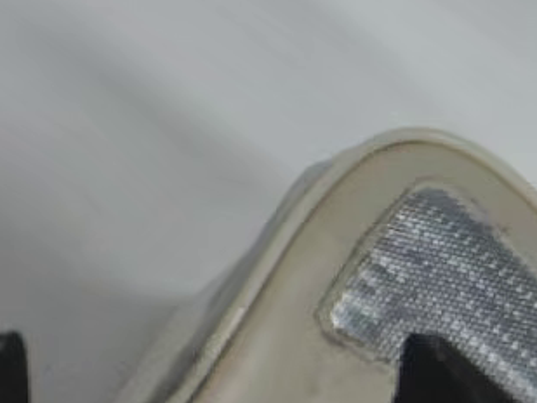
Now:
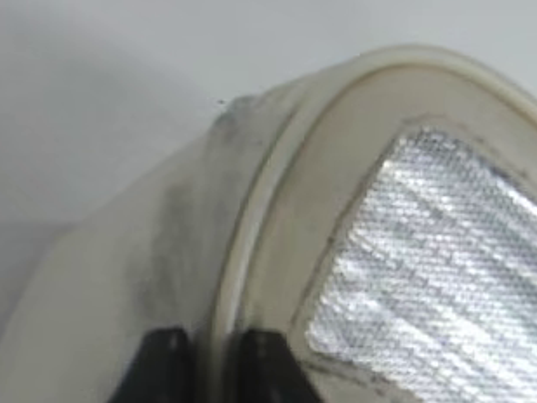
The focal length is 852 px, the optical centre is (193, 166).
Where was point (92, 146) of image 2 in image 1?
[218, 220]
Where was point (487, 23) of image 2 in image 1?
out of view
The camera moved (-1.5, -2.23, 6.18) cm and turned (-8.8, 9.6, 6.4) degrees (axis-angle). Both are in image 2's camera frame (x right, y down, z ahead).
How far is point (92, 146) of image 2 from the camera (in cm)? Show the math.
Same point in image 1: (218, 220)
Lens distortion: small
With the camera's turn undone = (218, 220) rotated by (8.8, -9.6, -6.4) degrees = (73, 94)
Shift in y = 94 − 146 = -52 px
Pixels from centre = 94 − 166 = -72 px
Depth = (focal length × move down − pixels from centre × move ahead) / shift = (852 × (-2.23) − (-72) × 6.18) / (-52) = (-1899.96 − (-444.96)) / (-52) = -1455 / (-52) = 28.0 cm
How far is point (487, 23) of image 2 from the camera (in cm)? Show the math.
Same point in image 1: out of view, so can't triangulate
Estimated depth ≈ 35.5 cm
